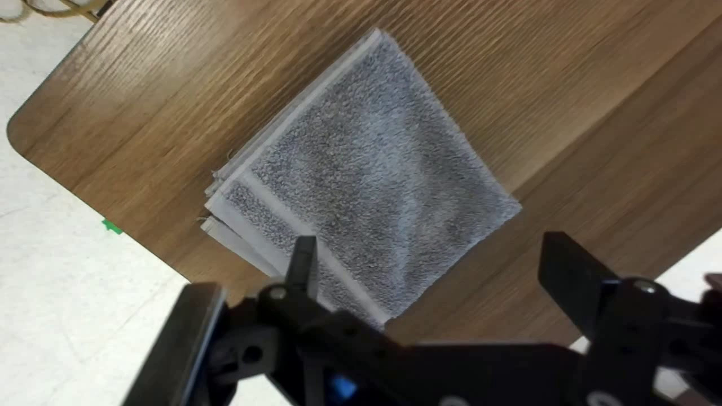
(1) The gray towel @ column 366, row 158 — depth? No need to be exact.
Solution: around 28 centimeters
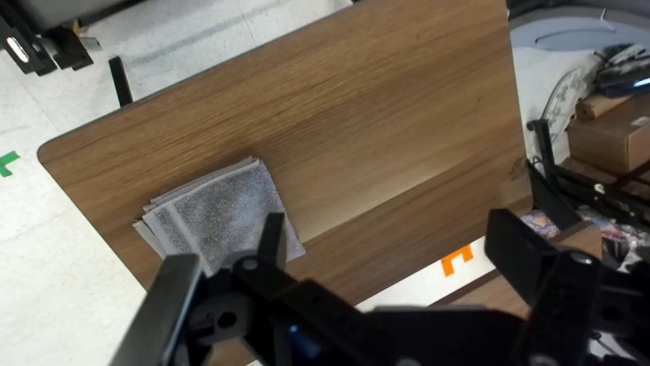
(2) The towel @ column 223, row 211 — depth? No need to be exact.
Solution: around 49 centimeters
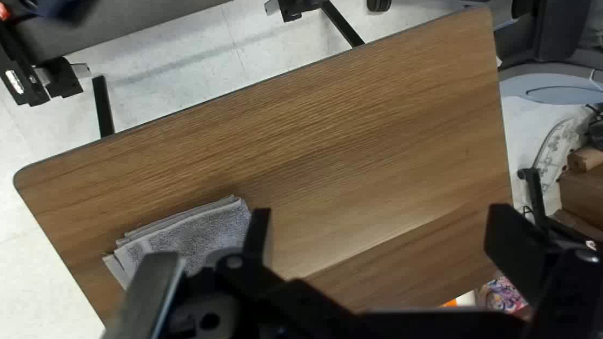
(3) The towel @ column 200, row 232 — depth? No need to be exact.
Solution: around 49 centimeters
